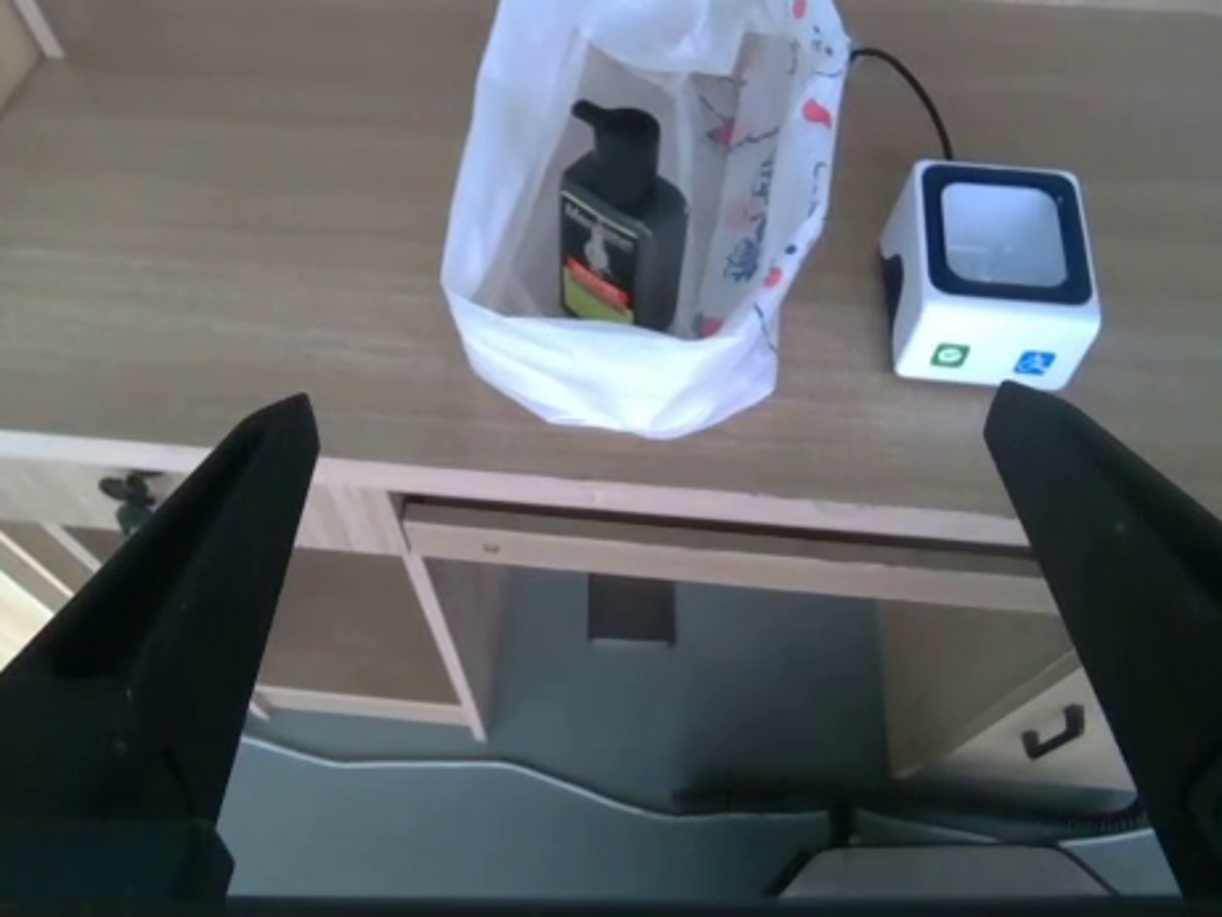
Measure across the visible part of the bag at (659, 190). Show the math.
Physical size: about 17.1 cm
Edge pixels: (461, 161), (823, 214)
Apparent size = sqrt((823 - 461)^2 + (214 - 161)^2) = 366 px
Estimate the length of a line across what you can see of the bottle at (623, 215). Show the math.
Physical size: about 6.0 cm
Edge pixels: (563, 212), (685, 220)
Apparent size = sqrt((685 - 563)^2 + (220 - 212)^2) = 122 px
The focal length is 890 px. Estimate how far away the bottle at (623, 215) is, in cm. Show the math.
Depth = focal length * physical size / apparent size = 890 * 6.0 / 122 = 43.8 cm
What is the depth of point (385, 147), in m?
0.580
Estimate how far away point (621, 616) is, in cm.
112.0
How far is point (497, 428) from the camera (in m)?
0.456
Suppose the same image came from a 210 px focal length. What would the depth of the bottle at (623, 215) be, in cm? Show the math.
Depth = focal length * physical size / apparent size = 210 * 6.0 / 122 = 10.3 cm
